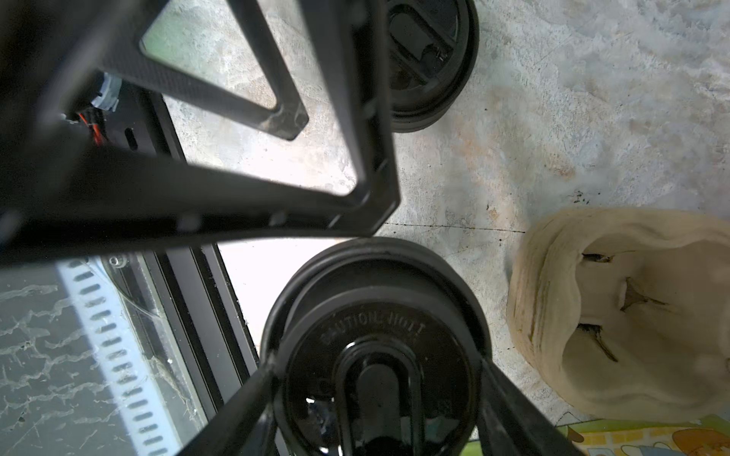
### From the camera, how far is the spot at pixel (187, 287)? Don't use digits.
Eight inches

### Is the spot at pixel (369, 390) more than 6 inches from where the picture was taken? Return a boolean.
False

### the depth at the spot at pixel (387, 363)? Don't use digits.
Three inches

